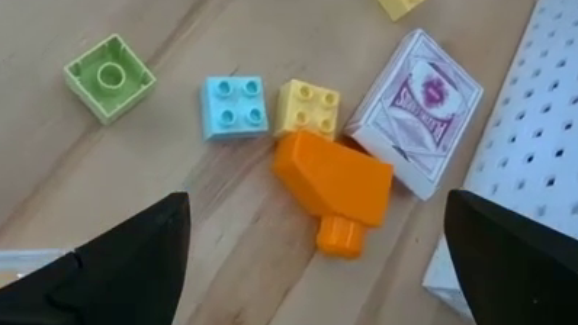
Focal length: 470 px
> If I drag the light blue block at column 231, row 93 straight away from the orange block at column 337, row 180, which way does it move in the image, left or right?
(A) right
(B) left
B
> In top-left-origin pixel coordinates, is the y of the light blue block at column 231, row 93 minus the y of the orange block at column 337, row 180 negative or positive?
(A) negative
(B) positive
A
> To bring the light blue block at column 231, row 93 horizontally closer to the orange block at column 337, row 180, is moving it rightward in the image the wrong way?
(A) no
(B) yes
A
